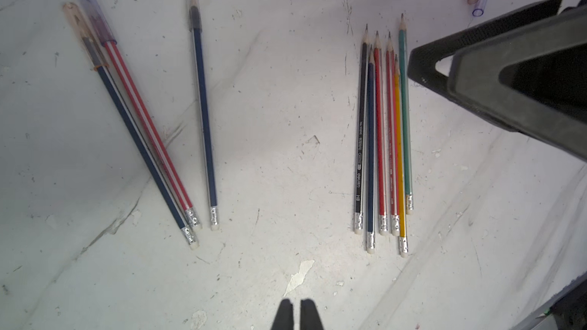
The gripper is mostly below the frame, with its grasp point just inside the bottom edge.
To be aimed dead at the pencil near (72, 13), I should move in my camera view up.
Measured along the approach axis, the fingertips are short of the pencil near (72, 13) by 15.8 cm.
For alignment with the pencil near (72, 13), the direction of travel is left.
